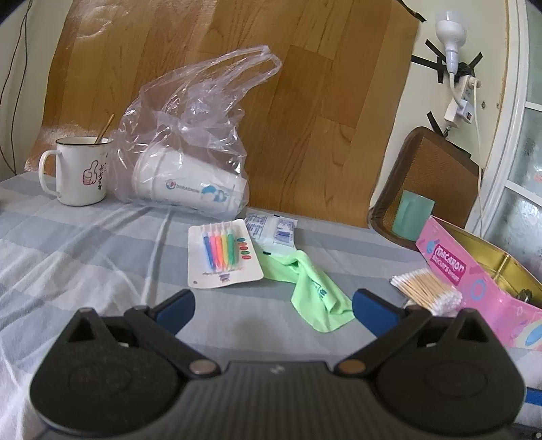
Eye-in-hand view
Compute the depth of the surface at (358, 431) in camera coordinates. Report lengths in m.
0.034 meters
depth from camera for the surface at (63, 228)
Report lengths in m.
0.214 meters
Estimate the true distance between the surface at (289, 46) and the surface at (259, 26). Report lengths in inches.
2.7 inches
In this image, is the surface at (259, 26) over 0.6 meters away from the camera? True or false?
False
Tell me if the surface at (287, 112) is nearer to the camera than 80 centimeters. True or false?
True
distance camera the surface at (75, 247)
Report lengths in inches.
7.7 inches
